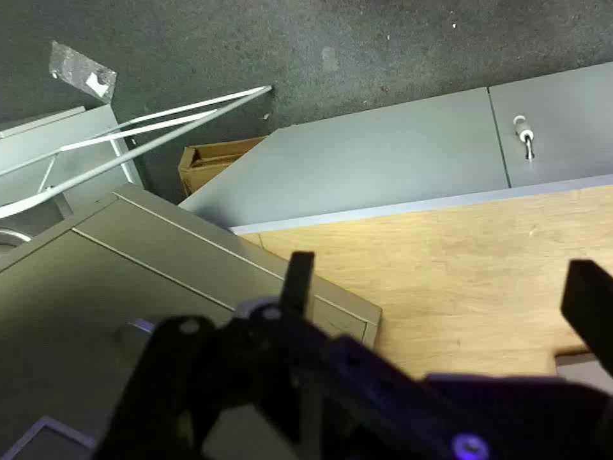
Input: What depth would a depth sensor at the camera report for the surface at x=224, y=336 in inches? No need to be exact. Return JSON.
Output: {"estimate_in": 5}
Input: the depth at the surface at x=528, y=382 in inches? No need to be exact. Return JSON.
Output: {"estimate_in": 4}
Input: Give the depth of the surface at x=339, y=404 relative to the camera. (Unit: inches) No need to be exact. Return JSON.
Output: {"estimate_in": 3}
